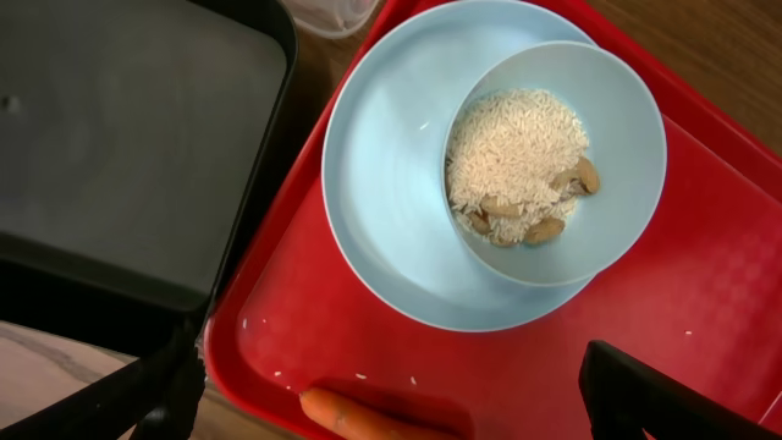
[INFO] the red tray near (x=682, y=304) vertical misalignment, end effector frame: Down by 4.0 inches
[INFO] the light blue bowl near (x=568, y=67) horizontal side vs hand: Right
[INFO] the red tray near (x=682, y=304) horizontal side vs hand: Right
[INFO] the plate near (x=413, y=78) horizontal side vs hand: Right
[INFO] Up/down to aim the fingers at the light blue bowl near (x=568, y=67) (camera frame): Up
